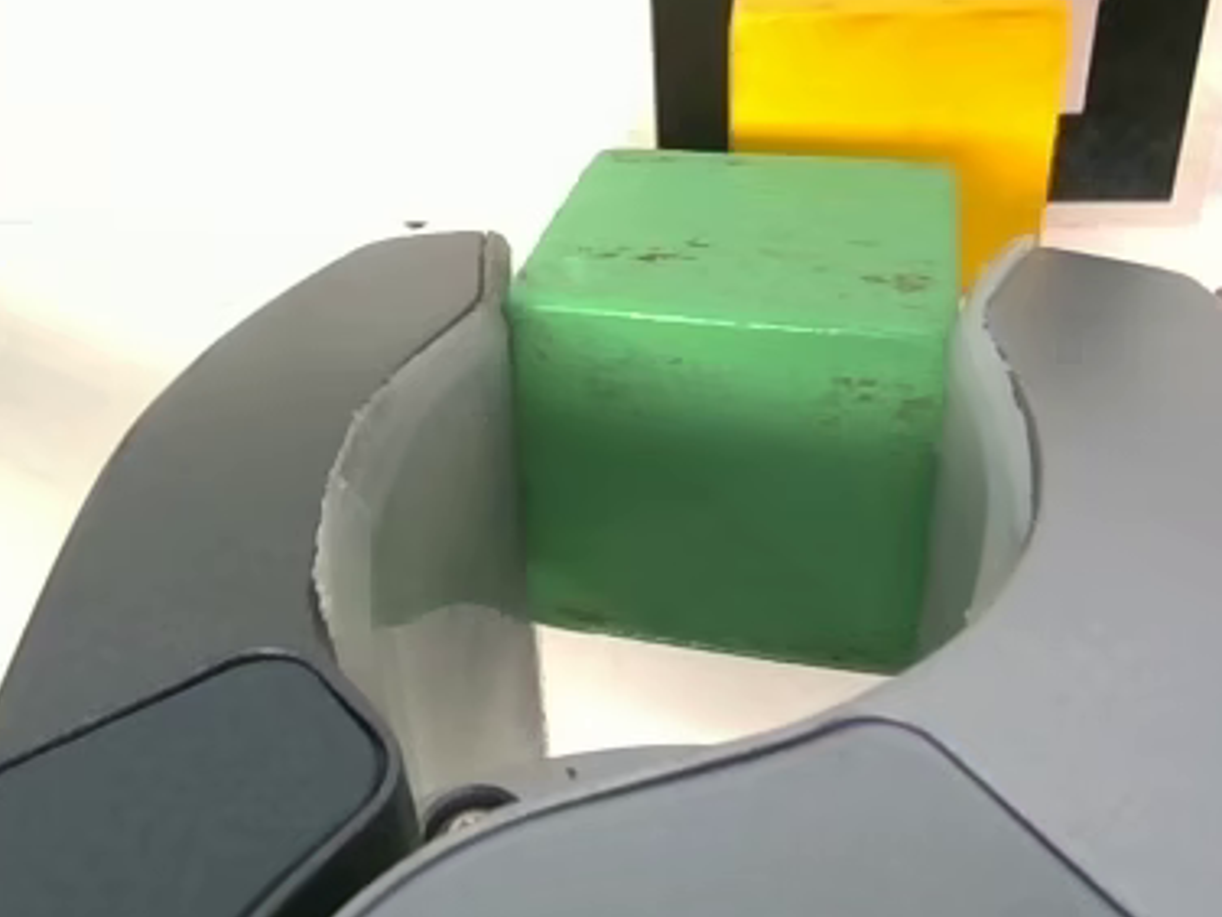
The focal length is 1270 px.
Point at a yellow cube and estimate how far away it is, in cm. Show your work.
Position in the image: (885, 40)
Edge pixels: (733, 92), (1058, 105)
Span in the image = sqrt((1058 - 733)^2 + (105 - 92)^2) = 325 px
True span ≈ 3.9 cm
Depth = focal length * true span / span in the image = 1270 * 3.9 / 325 = 15.2 cm
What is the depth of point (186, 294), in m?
0.30
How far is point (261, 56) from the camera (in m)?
0.26
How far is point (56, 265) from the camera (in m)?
0.30
